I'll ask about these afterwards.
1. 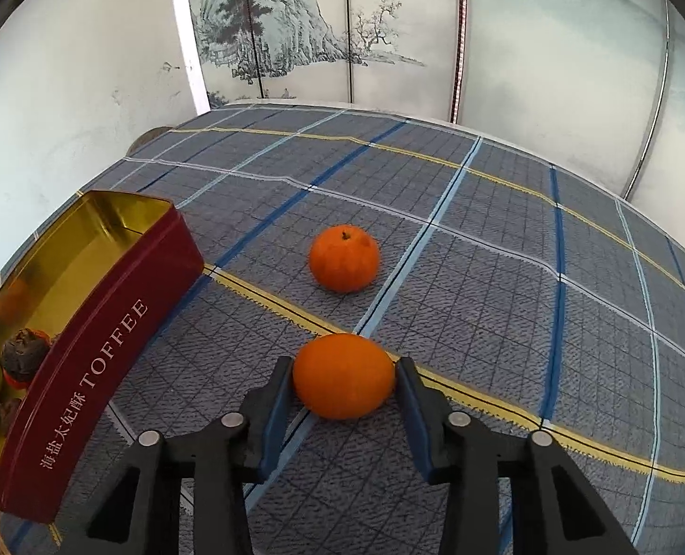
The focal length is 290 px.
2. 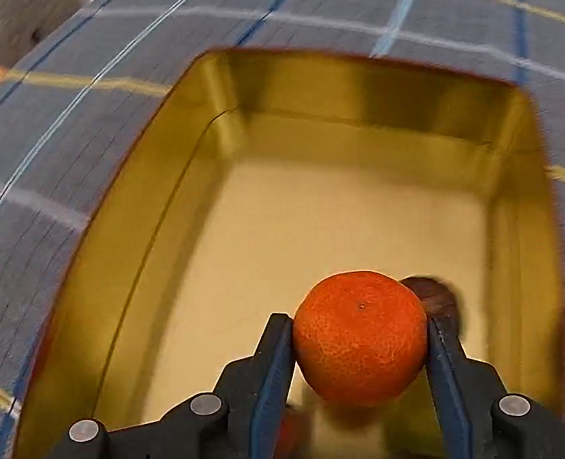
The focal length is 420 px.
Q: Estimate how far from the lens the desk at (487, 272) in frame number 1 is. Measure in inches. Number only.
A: 6
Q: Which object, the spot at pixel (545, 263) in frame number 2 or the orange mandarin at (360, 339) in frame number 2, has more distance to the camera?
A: spot at pixel (545, 263) in frame number 2
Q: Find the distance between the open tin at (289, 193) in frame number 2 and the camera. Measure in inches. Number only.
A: 8
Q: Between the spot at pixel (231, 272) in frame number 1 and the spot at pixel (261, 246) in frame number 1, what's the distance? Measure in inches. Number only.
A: 1
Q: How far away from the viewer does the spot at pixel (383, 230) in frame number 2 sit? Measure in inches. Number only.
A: 8
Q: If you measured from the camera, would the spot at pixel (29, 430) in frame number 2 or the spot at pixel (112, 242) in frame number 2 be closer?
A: spot at pixel (29, 430) in frame number 2
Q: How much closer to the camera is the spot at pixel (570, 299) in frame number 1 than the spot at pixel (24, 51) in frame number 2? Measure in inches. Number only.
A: 40
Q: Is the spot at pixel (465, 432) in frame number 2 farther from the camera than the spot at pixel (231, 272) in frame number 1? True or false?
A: False
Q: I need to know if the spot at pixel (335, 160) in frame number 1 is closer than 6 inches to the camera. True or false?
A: False
